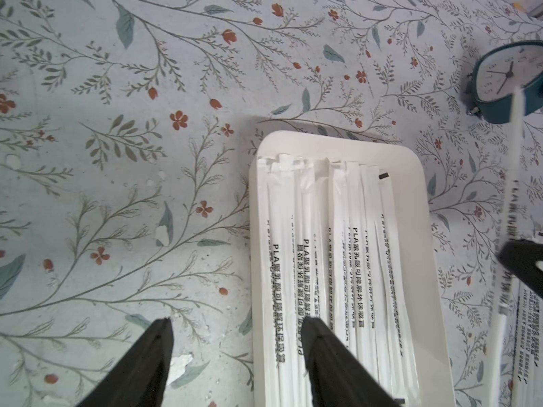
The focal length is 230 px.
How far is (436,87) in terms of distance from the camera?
357 mm

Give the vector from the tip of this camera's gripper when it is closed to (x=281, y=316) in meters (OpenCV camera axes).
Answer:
(0.018, 0.040, 0.100)

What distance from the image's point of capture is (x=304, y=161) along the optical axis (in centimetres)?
22.6

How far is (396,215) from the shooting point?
26.7 centimetres

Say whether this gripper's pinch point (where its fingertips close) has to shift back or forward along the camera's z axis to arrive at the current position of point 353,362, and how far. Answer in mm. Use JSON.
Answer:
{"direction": "back", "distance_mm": 25}

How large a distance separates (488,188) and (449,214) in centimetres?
9.9

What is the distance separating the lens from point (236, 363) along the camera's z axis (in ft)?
0.62

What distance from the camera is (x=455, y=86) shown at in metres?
0.38

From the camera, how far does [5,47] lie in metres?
0.15

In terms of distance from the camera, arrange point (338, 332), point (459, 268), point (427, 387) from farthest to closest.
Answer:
point (459, 268) → point (427, 387) → point (338, 332)

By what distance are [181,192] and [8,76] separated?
148mm

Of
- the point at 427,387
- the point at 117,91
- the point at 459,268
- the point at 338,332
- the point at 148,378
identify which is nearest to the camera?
the point at 148,378

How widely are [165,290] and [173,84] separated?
16.9 centimetres

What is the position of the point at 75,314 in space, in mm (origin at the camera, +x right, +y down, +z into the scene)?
(-139, 74, 146)

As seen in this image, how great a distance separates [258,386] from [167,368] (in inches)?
5.12

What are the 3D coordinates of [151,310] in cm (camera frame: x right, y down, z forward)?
(-9.3, 7.7, 16.7)

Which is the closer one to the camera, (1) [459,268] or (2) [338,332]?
(2) [338,332]

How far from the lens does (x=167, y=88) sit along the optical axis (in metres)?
0.20

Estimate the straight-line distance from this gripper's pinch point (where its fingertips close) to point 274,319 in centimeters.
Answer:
10.5

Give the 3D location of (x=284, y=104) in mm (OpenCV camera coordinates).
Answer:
(12, -99, 245)

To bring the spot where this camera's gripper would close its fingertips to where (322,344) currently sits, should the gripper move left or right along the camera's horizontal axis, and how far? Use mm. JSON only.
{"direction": "right", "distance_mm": 27}

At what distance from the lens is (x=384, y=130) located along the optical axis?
301 mm

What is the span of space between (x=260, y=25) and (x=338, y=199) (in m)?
0.19

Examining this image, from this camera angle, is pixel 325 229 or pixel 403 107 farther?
pixel 403 107

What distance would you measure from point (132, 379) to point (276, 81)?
0.25 m

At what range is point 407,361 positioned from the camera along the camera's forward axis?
24.7cm

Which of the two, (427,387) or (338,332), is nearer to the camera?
(338,332)
